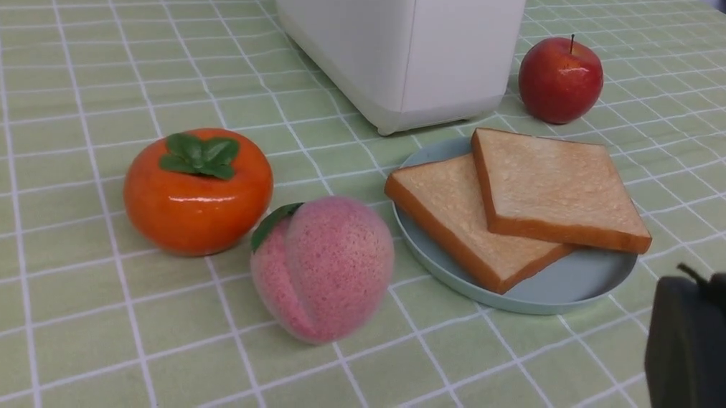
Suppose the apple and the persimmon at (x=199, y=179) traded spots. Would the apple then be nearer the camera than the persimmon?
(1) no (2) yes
(2)
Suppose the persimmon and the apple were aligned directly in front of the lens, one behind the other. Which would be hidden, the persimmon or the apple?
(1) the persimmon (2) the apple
(2)
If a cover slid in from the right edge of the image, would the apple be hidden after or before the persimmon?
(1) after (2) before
(2)
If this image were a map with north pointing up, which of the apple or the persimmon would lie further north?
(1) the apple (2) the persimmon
(1)
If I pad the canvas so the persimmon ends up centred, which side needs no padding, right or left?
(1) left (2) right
(2)
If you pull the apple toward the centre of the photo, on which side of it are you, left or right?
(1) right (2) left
(2)
